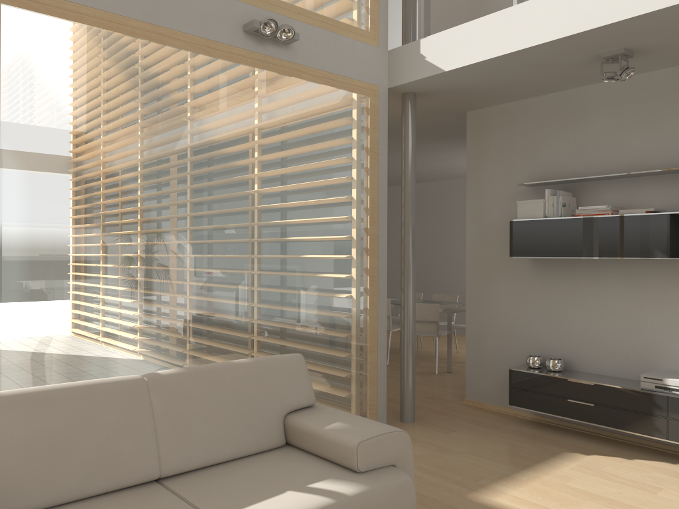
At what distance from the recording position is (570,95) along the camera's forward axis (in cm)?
469

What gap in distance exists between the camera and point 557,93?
4771mm

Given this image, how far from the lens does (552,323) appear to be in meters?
4.80

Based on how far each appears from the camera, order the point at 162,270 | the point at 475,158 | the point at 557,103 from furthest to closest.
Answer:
the point at 475,158, the point at 557,103, the point at 162,270

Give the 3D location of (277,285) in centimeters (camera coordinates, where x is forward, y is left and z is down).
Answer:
(398, 42, 21)

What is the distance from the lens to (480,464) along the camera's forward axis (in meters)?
3.85

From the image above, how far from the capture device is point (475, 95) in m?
4.89

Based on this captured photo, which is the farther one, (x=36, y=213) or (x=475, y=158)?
(x=475, y=158)

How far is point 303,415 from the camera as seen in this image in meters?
2.92

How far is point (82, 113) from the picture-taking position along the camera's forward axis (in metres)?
3.14

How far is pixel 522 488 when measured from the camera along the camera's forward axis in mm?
3466

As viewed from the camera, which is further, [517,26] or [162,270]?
[517,26]

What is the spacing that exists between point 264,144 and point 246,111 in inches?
9.8

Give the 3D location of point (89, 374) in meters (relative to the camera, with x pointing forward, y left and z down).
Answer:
(3.17, 1.35, 0.65)

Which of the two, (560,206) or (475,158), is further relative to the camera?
(475,158)

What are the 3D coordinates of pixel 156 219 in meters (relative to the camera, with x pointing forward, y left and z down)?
(3.42, 1.06, -0.21)

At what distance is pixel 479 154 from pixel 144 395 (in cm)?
384

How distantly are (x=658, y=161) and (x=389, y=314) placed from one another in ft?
12.5

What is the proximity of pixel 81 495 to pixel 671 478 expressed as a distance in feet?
11.0

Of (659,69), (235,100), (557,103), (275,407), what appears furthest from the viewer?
(557,103)

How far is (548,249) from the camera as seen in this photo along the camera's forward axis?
4.51 metres

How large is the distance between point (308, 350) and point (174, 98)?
1902mm

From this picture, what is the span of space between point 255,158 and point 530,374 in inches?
106
